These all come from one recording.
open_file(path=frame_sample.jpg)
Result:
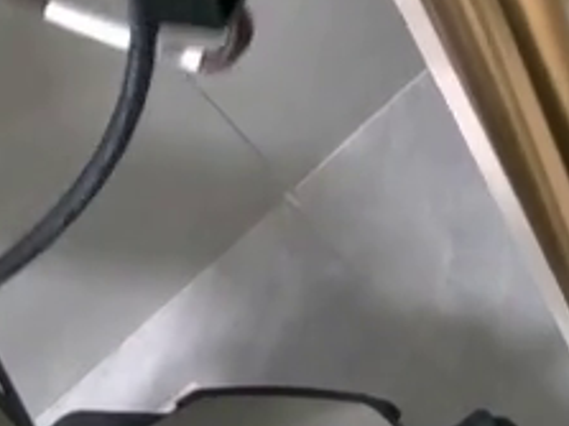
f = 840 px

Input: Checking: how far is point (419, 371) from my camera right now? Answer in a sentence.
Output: Relative to the camera, point (419, 371) sits at a depth of 818 millimeters.
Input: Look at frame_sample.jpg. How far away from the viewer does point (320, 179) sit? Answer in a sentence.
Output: Along the camera's viewing axis, point (320, 179) is 943 millimeters out.
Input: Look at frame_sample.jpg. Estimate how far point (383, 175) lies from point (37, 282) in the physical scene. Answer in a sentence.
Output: The 3D distance between point (37, 282) and point (383, 175) comes to 394 millimeters.
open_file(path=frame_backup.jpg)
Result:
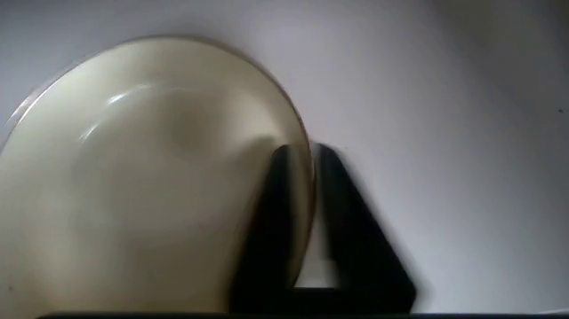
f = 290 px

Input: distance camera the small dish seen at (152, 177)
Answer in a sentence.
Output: The image puts the small dish seen at (152, 177) at a depth of 144 millimeters.
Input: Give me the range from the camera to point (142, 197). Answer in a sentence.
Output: Looking through the camera, point (142, 197) is about 142 millimeters away.
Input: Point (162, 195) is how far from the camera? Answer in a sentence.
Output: From the viewpoint of this photo, point (162, 195) is 142 millimeters away.
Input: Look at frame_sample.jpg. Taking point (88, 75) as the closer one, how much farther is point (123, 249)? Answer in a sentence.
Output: The range offset of point (123, 249) beyond point (88, 75) is 169 millimeters.
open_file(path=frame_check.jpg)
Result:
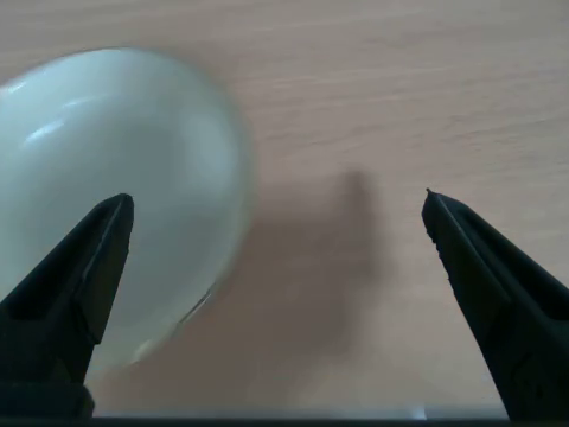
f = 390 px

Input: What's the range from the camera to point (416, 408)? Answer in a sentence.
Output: From the viewpoint of this photo, point (416, 408) is 154 millimeters away.
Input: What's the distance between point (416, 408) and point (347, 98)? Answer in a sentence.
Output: A straight line from point (416, 408) to point (347, 98) would be 141 millimeters long.
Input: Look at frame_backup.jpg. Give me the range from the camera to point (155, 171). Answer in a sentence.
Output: From where the picture was taken, point (155, 171) is about 145 millimeters away.
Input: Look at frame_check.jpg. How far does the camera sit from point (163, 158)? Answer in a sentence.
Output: The distance from the camera to point (163, 158) comes out to 191 millimeters.
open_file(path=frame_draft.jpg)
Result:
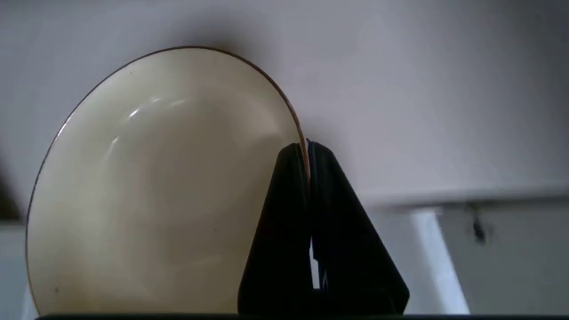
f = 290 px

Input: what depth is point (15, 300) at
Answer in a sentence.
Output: The distance from the camera to point (15, 300) comes out to 547 millimeters.
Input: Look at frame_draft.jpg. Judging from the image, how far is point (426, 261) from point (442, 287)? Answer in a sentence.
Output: Taking depth into account, point (426, 261) and point (442, 287) are 51 millimeters apart.
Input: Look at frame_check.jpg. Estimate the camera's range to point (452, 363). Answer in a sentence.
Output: The image puts point (452, 363) at a depth of 157 millimeters.
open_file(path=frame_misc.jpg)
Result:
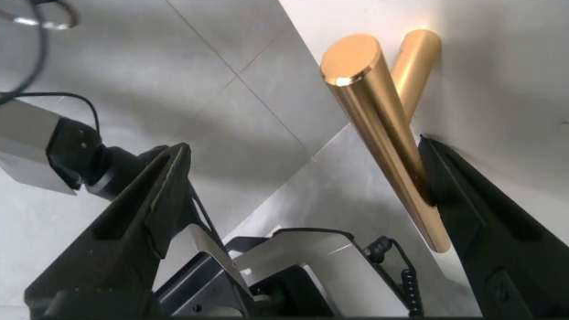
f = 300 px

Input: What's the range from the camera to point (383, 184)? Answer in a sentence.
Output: The distance between the lens and point (383, 184) is 808 millimeters.
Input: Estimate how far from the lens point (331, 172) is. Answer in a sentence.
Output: Measured from the camera, point (331, 172) is 901 millimeters away.
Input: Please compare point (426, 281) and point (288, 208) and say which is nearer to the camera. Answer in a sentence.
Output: Out of point (426, 281) and point (288, 208), closest to the camera is point (426, 281).
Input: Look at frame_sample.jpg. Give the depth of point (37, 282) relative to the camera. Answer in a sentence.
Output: Point (37, 282) has a depth from the camera of 888 millimeters.
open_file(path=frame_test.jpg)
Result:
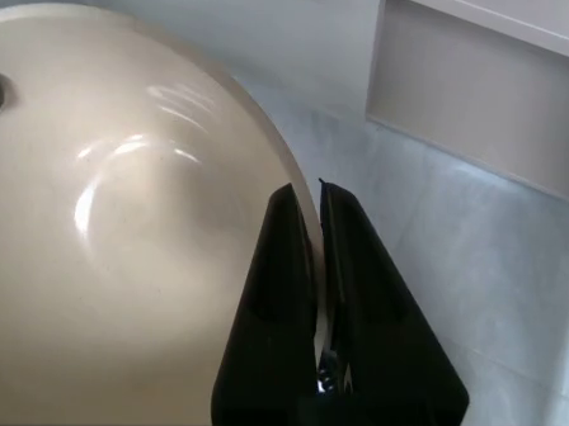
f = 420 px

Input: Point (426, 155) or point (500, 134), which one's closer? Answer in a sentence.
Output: Out of point (500, 134) and point (426, 155), closest to the camera is point (500, 134).
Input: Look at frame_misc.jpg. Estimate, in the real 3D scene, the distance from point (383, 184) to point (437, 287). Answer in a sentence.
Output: distance from point (383, 184) to point (437, 287) is roughly 272 millimeters
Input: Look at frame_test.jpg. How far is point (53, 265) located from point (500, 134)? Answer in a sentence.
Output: Between point (53, 265) and point (500, 134), the distance is 590 millimeters.
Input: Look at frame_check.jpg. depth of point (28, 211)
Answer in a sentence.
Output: From where the picture was taken, point (28, 211) is about 180 millimeters away.
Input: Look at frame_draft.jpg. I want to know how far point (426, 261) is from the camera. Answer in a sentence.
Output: Point (426, 261) lies at roughly 528 millimeters from the camera.
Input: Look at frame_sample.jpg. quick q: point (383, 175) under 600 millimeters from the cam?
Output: Nope
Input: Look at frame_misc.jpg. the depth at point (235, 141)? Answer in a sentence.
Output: Looking through the camera, point (235, 141) is about 790 millimeters away.
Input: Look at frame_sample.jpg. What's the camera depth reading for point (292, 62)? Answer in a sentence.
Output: The depth at point (292, 62) is 823 millimeters.
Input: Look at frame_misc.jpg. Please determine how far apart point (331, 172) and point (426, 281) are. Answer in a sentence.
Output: Between point (331, 172) and point (426, 281), the distance is 377 millimeters.
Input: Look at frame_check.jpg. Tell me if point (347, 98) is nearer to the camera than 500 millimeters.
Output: Yep
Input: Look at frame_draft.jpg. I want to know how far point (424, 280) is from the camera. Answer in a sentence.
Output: Along the camera's viewing axis, point (424, 280) is 526 millimeters out.
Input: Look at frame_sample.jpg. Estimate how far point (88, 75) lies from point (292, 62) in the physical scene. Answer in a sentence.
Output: Point (292, 62) and point (88, 75) are 206 millimeters apart.
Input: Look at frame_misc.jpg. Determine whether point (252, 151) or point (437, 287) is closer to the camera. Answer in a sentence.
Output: Comparing how far point (252, 151) and point (437, 287) are from the camera, the nearer is point (437, 287).
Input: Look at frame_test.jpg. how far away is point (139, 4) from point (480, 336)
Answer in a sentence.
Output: The distance from point (480, 336) to point (139, 4) is 672 millimeters.
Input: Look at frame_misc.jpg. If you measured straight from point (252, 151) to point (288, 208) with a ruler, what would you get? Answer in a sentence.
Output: Taking depth into account, point (252, 151) and point (288, 208) are 229 millimeters apart.
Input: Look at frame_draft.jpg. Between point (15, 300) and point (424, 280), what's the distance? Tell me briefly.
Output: Straight-line distance, point (15, 300) to point (424, 280): 771 millimeters.
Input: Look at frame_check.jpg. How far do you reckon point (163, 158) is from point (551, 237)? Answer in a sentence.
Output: The distance of point (163, 158) from point (551, 237) is about 177 millimeters.
